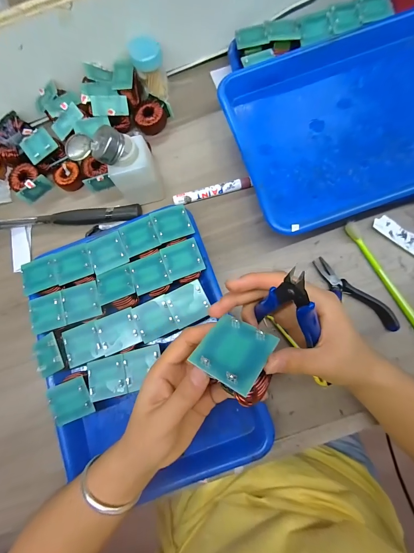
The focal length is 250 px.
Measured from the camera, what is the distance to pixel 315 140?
0.347m

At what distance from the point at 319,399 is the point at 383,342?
0.109 m

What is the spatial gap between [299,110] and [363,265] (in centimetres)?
23.9

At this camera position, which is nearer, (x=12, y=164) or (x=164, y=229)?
(x=164, y=229)

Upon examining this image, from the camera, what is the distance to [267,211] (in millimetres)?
308

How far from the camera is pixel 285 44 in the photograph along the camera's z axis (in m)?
0.374

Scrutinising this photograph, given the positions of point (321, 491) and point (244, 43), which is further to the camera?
point (244, 43)

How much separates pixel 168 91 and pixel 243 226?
270 mm

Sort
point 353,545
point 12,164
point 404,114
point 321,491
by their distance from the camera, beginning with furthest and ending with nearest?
1. point 12,164
2. point 404,114
3. point 321,491
4. point 353,545

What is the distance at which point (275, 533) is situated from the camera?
9.18 inches

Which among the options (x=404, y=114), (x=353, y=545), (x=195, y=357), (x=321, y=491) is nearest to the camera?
(x=195, y=357)

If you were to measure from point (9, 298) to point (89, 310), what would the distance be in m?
0.164

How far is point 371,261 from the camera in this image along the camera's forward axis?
33.3cm

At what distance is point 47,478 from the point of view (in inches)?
14.39

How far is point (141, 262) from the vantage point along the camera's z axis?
1.044 ft

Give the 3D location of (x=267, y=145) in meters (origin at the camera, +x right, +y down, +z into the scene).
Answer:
(0.084, -0.183, 0.347)

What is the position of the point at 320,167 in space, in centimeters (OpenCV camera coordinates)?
(15.4, -14.8, 33.8)

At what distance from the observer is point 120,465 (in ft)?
0.662

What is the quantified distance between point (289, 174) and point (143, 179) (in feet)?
0.648

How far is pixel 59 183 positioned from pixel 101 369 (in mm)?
285

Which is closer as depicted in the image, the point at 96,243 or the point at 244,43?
the point at 96,243

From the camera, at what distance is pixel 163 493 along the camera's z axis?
27.0 centimetres

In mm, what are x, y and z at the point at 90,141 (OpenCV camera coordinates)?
(-138, -160, 297)
